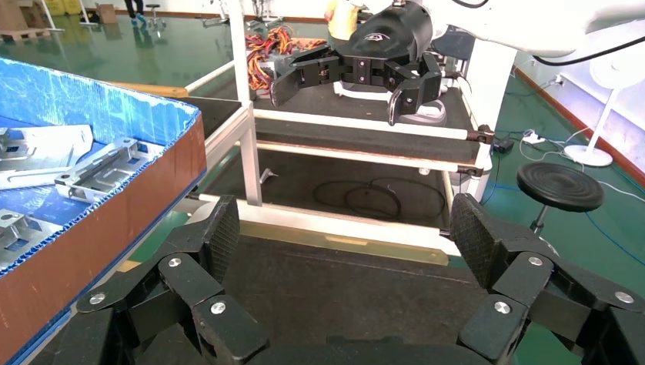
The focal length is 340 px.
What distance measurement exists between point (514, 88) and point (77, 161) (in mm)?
4461

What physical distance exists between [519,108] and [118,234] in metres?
3.882

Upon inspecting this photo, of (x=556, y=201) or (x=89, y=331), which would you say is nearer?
(x=89, y=331)

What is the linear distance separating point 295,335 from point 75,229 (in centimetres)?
32.8

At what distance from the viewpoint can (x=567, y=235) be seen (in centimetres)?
186.8

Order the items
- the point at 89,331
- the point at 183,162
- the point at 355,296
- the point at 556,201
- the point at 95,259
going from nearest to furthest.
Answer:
the point at 89,331 < the point at 95,259 < the point at 183,162 < the point at 355,296 < the point at 556,201

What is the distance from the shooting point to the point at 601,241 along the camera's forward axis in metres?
1.841

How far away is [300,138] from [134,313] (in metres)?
1.007

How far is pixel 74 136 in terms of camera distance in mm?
463

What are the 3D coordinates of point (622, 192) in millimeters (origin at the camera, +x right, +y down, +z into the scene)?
(2035, 65, 2235)

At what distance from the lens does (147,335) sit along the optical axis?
0.328 ft

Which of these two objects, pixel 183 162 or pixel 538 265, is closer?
pixel 538 265

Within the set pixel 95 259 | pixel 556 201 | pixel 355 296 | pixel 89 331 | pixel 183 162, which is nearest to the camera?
pixel 89 331

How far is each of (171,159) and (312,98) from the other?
3.243 ft

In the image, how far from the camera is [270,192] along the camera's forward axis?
1.440m

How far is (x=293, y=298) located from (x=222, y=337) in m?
0.470

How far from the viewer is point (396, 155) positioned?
1052mm

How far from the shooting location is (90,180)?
0.386m

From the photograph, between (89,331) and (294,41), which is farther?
(294,41)

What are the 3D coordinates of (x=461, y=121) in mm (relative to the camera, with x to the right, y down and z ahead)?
(469, -207, 1127)

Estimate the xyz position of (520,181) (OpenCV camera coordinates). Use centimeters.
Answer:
(82.1, -0.5, 137.2)

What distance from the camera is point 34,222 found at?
0.326m

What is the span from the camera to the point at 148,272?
103 millimetres
